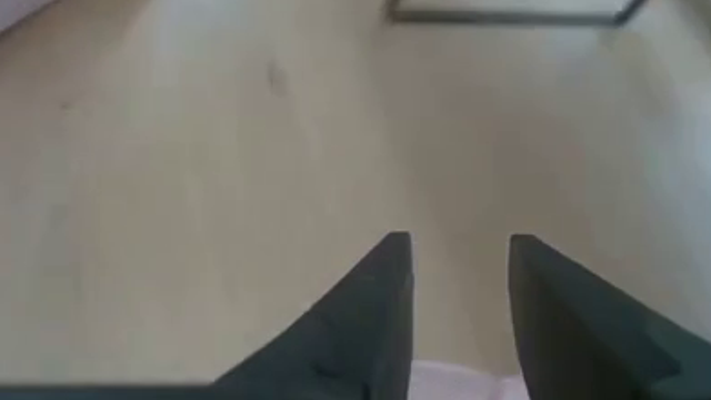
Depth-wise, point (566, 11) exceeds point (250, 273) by 175 millimetres.
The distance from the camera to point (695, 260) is 313 millimetres.
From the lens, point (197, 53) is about 286 millimetres away.
